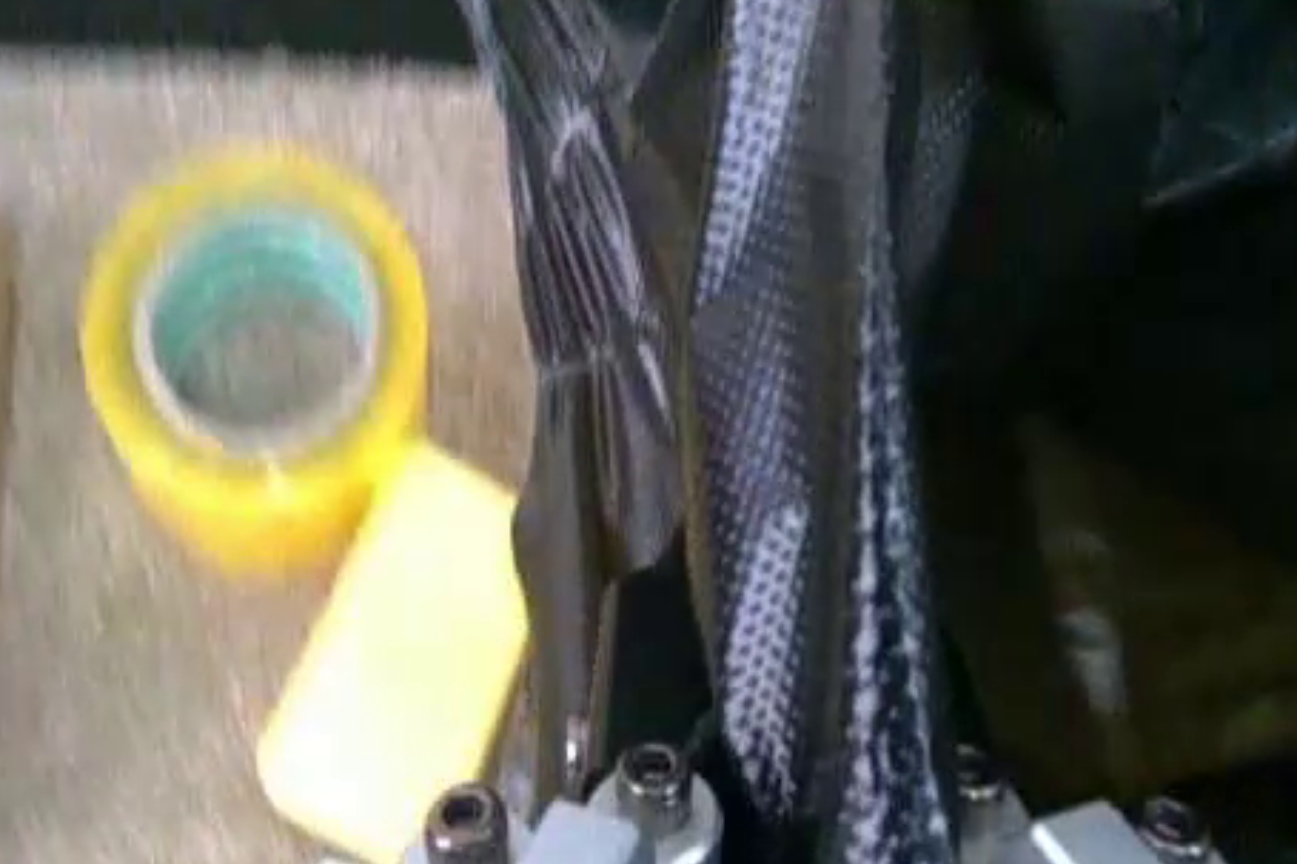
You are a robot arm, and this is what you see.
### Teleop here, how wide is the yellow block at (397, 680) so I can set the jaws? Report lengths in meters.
Side to side, the width of the yellow block at (397, 680) is about 0.071 metres.

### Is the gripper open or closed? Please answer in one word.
Open

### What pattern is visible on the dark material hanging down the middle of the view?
It has a mesh-like pattern of small dark dots among lighter threads.

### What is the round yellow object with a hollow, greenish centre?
It is a roll of tape.

